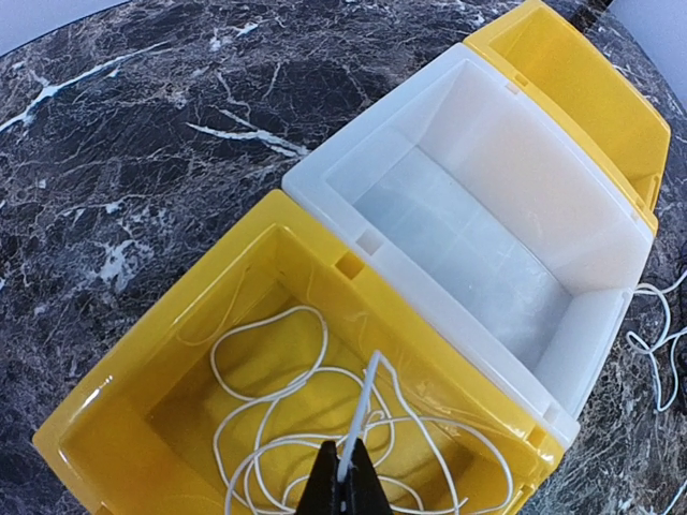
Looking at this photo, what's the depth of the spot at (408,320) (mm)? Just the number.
110

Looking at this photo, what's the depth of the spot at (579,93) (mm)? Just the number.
214

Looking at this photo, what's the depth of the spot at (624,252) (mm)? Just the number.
153

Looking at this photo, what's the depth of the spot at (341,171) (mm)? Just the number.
125

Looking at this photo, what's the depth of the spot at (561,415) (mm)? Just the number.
107

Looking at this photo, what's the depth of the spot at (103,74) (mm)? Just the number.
208

